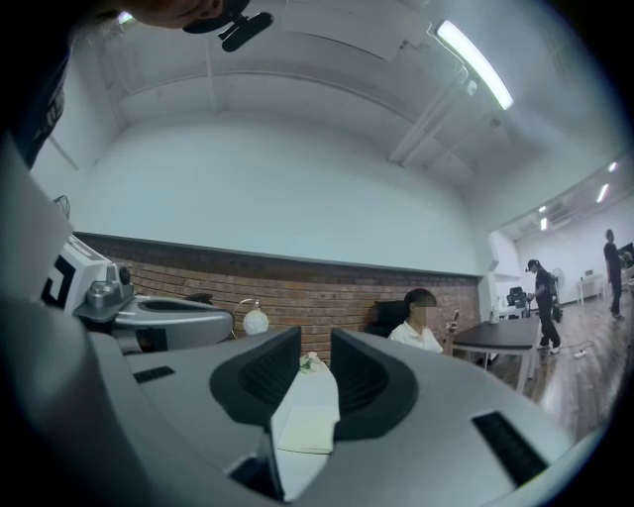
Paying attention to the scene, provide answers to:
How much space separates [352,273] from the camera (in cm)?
114.2

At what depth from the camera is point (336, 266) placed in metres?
1.122

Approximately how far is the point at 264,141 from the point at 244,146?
0.624ft

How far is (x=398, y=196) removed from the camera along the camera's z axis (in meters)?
1.404

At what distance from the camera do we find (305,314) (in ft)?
3.156

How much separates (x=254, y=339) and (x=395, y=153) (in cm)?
211.1

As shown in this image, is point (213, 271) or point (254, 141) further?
point (254, 141)

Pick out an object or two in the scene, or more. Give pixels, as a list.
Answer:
- notebook (306, 431)

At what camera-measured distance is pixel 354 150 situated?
1429mm

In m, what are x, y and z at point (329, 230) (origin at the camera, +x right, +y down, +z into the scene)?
(0.072, -0.169, 1.045)

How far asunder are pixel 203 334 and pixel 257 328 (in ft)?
2.182

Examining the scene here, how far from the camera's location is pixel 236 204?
35.72 inches

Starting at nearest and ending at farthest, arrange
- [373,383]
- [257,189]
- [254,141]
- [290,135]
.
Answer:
1. [373,383]
2. [257,189]
3. [254,141]
4. [290,135]

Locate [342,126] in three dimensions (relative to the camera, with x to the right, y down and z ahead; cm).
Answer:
(27.9, -155.8, 147.5)

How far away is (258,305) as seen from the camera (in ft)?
2.457

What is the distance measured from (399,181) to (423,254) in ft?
2.881

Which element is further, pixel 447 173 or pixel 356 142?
pixel 447 173

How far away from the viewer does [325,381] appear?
607mm
